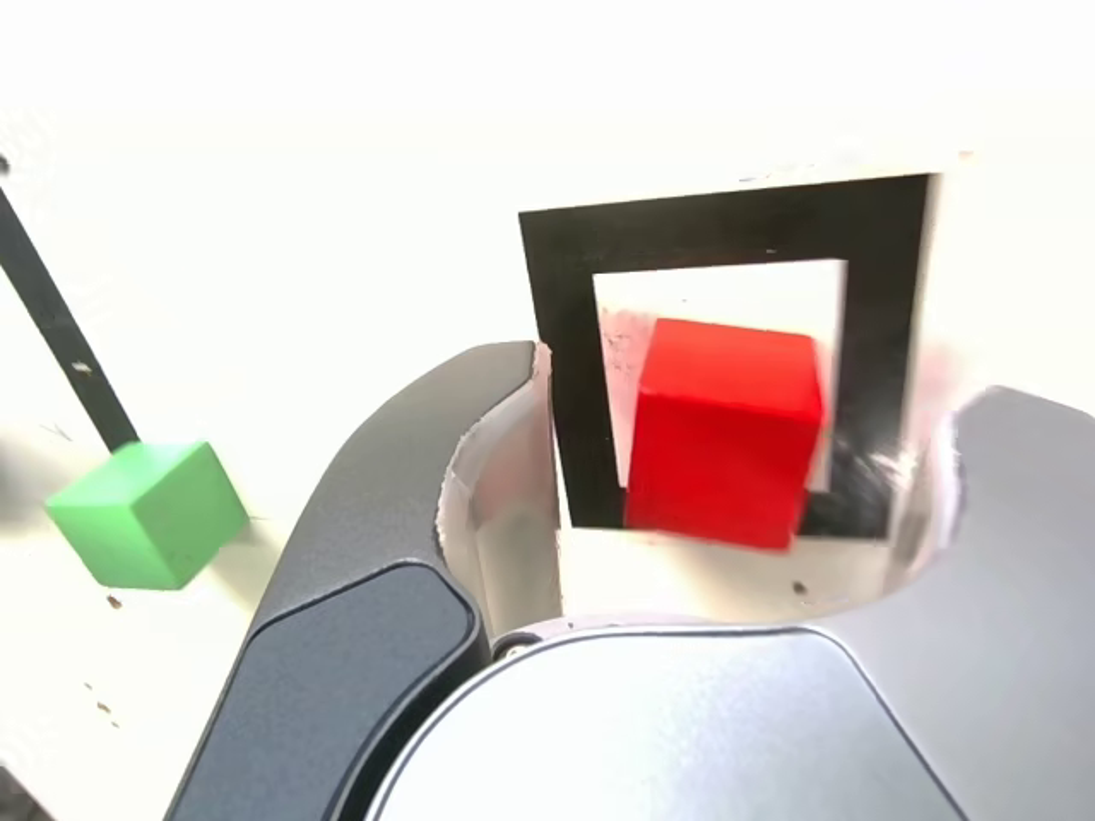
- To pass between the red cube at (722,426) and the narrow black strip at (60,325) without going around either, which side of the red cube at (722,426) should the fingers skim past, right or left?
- left
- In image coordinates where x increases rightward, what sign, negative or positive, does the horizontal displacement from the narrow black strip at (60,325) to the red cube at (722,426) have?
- positive
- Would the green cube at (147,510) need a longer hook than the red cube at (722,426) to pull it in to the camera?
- yes
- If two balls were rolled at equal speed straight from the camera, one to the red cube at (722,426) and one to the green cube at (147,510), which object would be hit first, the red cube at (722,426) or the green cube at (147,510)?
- the red cube
